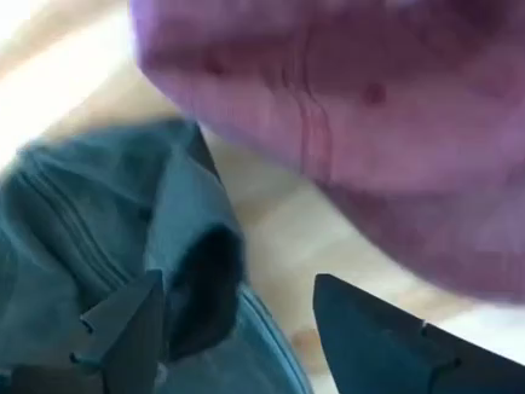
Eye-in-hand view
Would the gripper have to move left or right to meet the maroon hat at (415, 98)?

Right.

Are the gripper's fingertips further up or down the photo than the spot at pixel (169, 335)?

Up.

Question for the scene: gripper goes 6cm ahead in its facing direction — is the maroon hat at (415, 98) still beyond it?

Yes.

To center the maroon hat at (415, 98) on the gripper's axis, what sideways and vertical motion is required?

Right: 10.2cm, up: 4.7cm.

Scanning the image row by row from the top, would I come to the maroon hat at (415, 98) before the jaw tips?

Yes.

